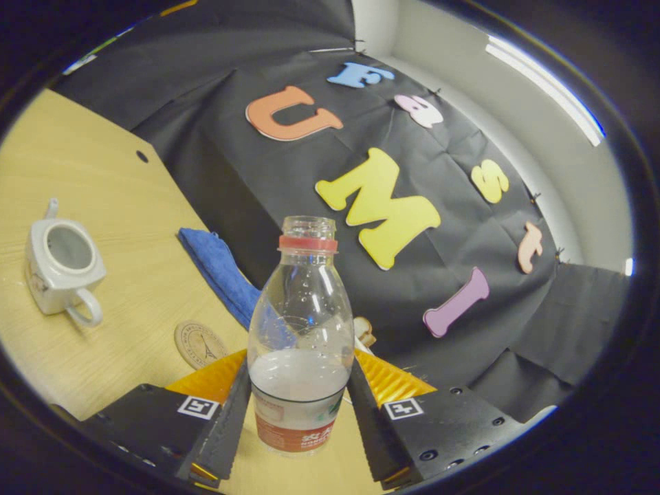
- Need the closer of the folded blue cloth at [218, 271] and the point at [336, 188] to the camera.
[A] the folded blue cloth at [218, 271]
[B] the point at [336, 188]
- A
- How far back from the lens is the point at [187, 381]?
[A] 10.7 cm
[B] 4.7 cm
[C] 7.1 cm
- C
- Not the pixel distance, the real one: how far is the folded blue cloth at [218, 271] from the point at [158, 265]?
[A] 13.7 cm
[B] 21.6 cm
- A
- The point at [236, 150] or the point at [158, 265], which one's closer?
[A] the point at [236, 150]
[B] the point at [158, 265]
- B
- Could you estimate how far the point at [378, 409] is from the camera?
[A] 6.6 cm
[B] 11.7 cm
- A
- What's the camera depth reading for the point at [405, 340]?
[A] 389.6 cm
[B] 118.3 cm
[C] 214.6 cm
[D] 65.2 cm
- D
